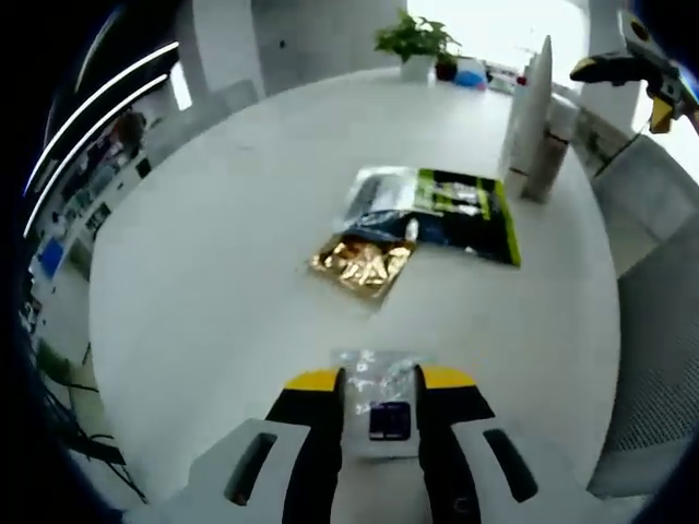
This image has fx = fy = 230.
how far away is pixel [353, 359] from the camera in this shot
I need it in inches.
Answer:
5.1 in.
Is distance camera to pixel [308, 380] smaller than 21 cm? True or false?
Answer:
True.
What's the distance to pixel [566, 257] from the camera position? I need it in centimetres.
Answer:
15.9 cm.
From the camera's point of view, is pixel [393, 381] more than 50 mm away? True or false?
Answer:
True.
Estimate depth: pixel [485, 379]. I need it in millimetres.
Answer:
114 mm.
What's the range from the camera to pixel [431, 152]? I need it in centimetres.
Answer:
27.0 cm.
